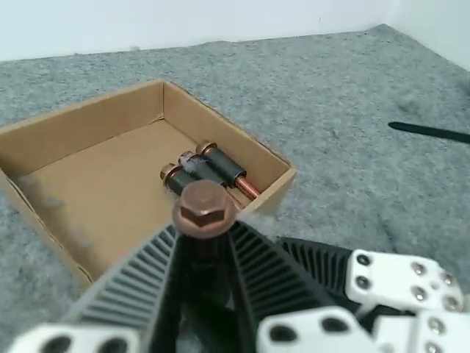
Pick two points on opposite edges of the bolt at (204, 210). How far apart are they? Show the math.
Physical size ≈ 1.9 cm
Edge pixels: (190, 236), (220, 185)
Size in pixels = √((220 - 190)² + (236 - 185)²) = 59 px
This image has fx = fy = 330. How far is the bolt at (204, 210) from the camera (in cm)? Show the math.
Distance from the camera = focal length × physical size / size in pixels = 330 × 1.9 / 59 = 10.6 cm
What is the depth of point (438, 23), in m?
0.524
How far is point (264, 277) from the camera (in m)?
0.089
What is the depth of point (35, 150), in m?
0.239
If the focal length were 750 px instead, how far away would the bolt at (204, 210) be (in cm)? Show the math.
Distance from the camera = focal length × physical size / size in pixels = 750 × 1.9 / 59 = 24.2 cm
